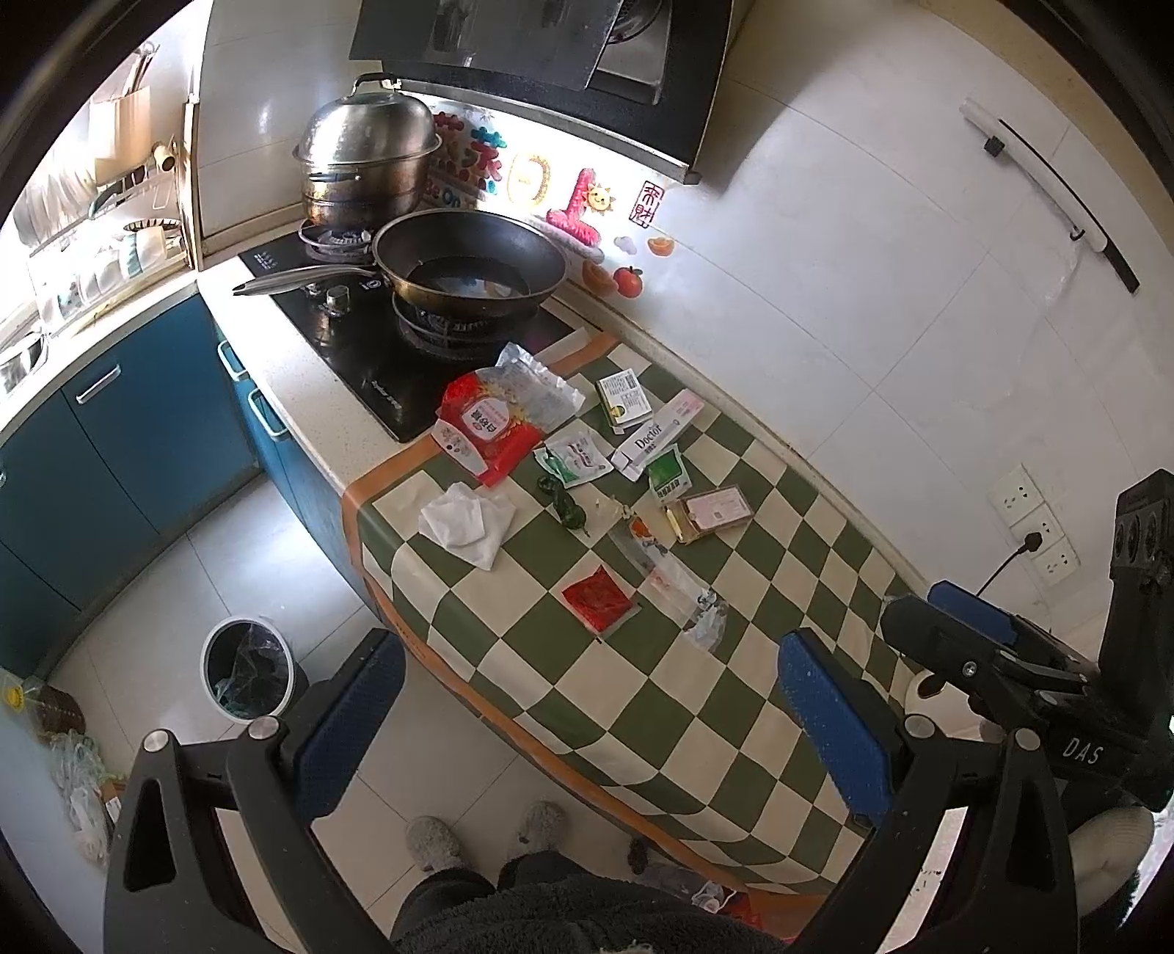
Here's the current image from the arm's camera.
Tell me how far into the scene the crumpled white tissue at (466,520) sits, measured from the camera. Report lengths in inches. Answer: The crumpled white tissue at (466,520) sits about 19.7 in away.
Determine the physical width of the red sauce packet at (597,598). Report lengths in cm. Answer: 6.9 cm, roughly.
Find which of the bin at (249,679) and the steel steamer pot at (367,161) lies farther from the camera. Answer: The bin, I'd say.
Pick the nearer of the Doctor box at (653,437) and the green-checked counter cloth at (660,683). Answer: The green-checked counter cloth sits closer.
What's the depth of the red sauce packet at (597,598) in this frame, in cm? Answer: It's roughly 51.1 cm from the lens.
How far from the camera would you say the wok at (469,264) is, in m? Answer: Close to 0.704 m.
